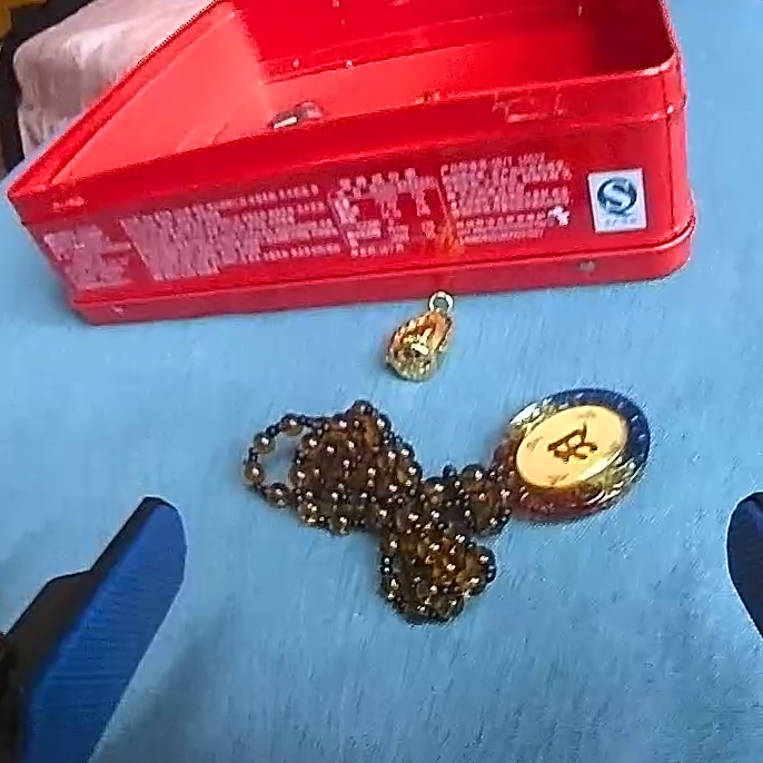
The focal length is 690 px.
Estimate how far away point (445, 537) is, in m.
0.14
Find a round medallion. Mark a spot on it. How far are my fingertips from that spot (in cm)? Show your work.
Where the fingertips would meet: pixel (461, 495), depth ≈ 12.9 cm
Round medallion: pixel (576, 449), depth ≈ 15.7 cm
Ahead = object depth − fingertip depth = 15.7 − 12.9 = 2.8 cm
Right of the fingertips ≈ 2.7 cm
Down from the fingertips ≈ -0.3 cm
Total distance = √(ahead² + right² + down²) = √(2.8² + 2.7² + (-0.3)²) = 3.9 cm
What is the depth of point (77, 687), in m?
0.07
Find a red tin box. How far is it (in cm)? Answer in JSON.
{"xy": [458, 112], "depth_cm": 17.3}
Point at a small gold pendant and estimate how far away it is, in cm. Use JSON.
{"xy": [415, 348], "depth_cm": 19.1}
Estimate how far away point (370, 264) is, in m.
0.21
